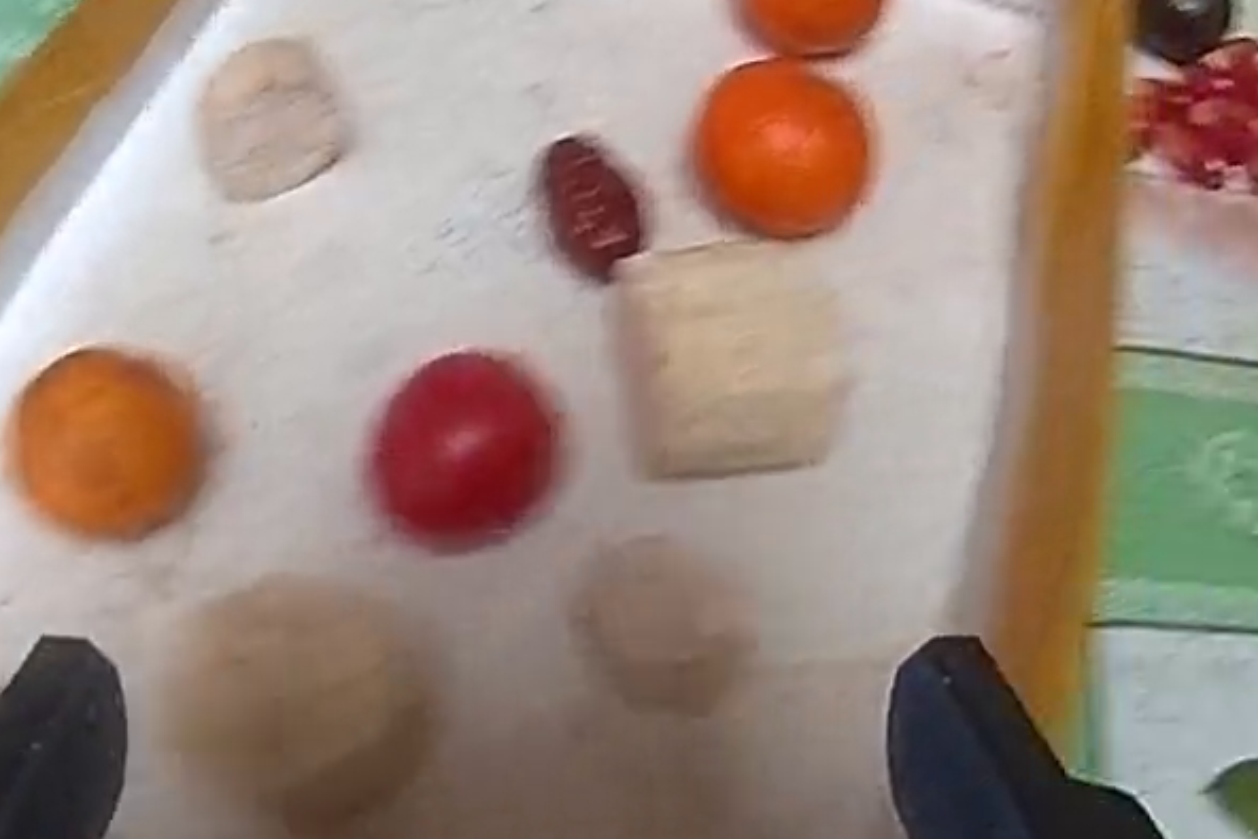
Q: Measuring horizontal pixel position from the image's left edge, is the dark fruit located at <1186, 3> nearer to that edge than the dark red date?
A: no
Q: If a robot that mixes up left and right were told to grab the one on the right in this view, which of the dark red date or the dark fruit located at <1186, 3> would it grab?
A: the dark red date
